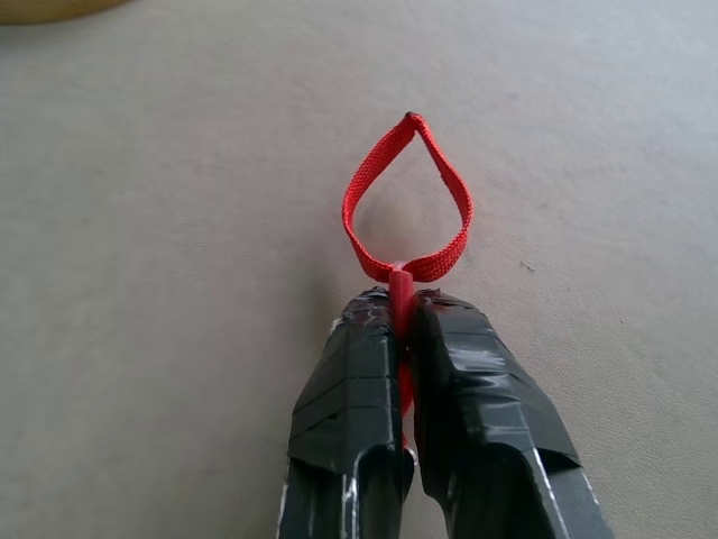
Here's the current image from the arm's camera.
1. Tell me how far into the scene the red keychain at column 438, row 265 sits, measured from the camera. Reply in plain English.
That's 4.1 in.
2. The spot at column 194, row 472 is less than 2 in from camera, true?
no
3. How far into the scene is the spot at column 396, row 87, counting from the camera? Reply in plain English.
The depth is 6.0 in.
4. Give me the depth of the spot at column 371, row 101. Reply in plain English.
It's roughly 5.8 in from the lens.
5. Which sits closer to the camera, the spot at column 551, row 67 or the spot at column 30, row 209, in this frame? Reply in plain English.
It's the spot at column 30, row 209.
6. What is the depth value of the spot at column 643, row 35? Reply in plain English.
6.6 in or so.
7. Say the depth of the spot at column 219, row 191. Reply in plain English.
Around 5.1 in.
